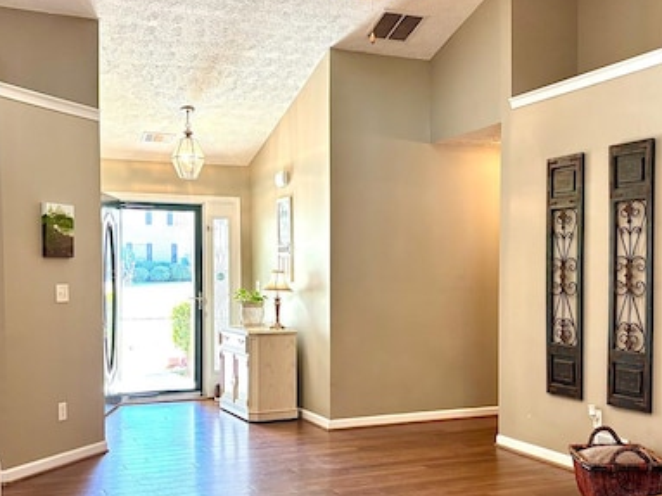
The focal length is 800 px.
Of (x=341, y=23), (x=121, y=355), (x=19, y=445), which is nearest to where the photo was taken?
(x=19, y=445)

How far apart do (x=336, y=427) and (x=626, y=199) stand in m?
2.96

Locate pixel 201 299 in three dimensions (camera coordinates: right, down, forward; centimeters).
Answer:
(-132, 53, 820)

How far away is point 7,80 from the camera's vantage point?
5.44 metres

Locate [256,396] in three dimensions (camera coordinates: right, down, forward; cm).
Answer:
(-62, 125, 671)

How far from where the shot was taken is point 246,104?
715cm

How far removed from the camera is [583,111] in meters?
5.07

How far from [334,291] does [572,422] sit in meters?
2.19

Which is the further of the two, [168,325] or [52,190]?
[168,325]

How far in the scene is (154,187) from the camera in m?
8.00

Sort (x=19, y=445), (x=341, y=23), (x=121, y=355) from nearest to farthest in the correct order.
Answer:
1. (x=19, y=445)
2. (x=341, y=23)
3. (x=121, y=355)

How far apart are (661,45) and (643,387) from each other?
2244mm

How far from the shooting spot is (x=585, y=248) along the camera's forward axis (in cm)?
504

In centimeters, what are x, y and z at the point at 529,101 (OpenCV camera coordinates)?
(137, -101, 555)

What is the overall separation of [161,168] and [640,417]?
5.22 m

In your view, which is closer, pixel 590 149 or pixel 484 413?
pixel 590 149

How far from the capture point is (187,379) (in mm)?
8228

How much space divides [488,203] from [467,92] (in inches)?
43.4

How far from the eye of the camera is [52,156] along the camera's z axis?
5256 mm

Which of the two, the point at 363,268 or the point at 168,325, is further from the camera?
the point at 168,325

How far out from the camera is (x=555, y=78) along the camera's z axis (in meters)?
5.85

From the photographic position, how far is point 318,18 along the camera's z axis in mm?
6043

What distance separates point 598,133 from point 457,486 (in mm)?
2321
